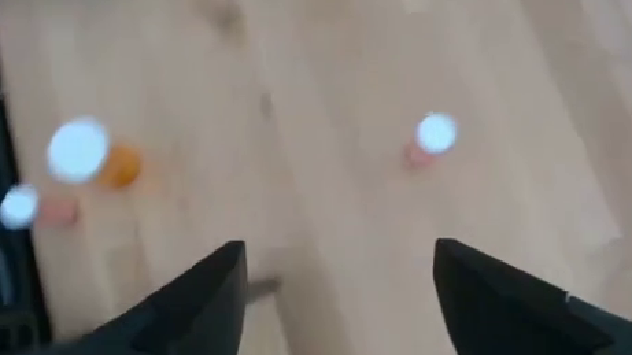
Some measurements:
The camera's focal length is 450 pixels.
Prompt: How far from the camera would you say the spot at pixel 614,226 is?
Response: About 36.1cm from the camera.

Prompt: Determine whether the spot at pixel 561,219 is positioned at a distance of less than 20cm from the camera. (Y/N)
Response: N

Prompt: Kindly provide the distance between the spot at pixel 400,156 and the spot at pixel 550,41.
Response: It's about 16.5cm.

